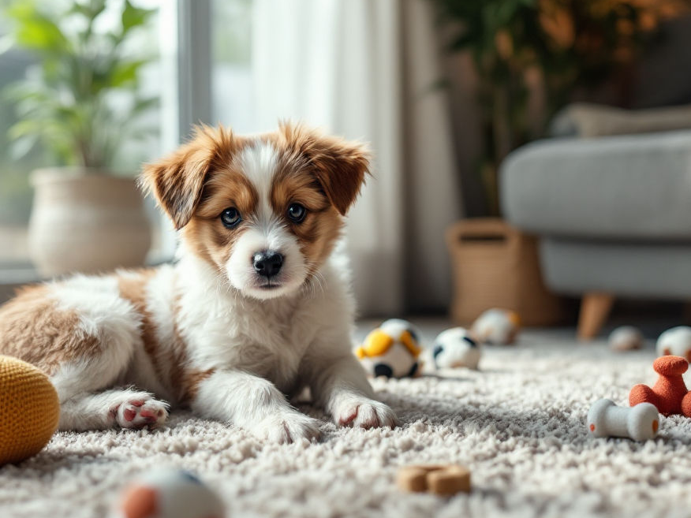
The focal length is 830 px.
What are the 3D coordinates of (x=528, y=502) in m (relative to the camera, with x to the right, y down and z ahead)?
(0.25, 0.33, 1.13)

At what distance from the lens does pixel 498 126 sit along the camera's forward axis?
4258mm

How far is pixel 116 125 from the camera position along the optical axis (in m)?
3.91

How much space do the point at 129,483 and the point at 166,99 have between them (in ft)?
11.2

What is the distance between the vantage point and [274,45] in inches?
160

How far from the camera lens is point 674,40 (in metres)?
4.24

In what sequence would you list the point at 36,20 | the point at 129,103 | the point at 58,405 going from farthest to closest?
the point at 129,103 → the point at 36,20 → the point at 58,405

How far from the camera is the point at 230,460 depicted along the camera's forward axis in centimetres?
137

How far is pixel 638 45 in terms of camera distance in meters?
4.24

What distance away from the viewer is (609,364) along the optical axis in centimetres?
248

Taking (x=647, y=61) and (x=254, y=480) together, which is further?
(x=647, y=61)

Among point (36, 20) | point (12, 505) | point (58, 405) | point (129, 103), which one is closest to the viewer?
point (12, 505)

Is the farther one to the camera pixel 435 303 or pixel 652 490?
pixel 435 303

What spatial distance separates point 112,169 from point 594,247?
2321 millimetres

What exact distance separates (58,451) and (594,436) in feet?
3.16

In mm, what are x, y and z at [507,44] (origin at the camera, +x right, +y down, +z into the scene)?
(810, -1072, 4213)

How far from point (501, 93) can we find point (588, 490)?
3346 millimetres

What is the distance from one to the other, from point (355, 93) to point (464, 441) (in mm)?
2936

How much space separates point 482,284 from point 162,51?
1.98 meters

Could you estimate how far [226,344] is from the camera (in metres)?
1.81

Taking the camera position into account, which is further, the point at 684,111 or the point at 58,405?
the point at 684,111

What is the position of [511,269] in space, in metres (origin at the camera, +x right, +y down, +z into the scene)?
(0.75, 0.05, 3.79)

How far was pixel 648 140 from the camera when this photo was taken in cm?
294
